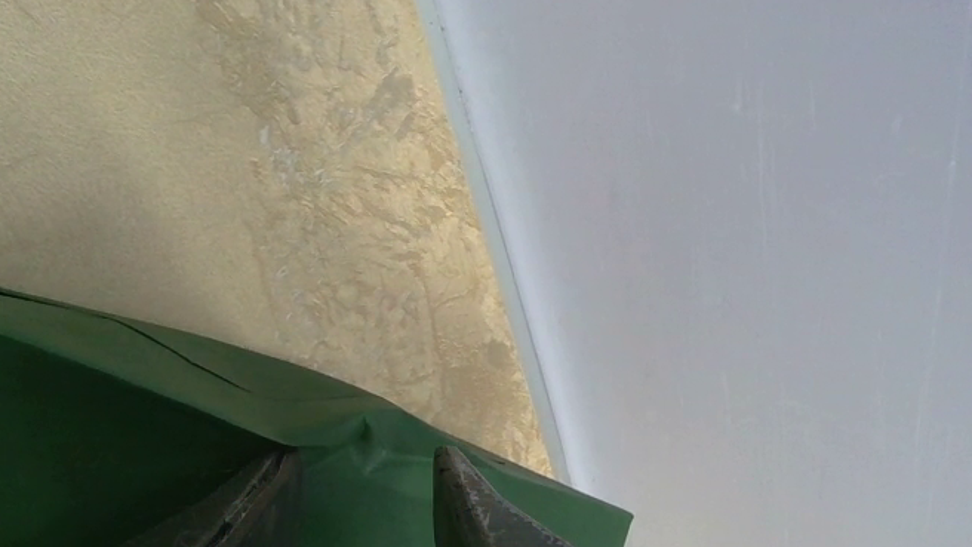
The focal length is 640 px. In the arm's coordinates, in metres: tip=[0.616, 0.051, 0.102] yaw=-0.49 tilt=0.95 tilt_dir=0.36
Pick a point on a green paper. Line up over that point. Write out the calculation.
Green paper: pixel (31, 421)
Going straight down, the gripper lands at: (337, 446)
Error right in the picture ~ -0.064 m
Error up in the picture ~ 0.016 m
Picture right, in the arm's axes = (cos(yaw), sin(yaw)) = (cos(-0.49), sin(-0.49)) = (0.882, -0.471)
Picture up, in the arm's axes = (-sin(yaw), cos(yaw)) = (0.471, 0.882)
Move = error right * picture right + error up * picture up = -0.064 * (0.882, -0.471) + 0.016 * (0.471, 0.882) = (-0.049, 0.044) m
New position = tip + move = (0.616, 0.051) + (-0.049, 0.044) = (0.567, 0.095) m
Length of the move = sqrt((-0.049)**2 + 0.044**2) = 0.066 m
Lined up already (within 0.02 m)? 0.066 >= 0.02, so no
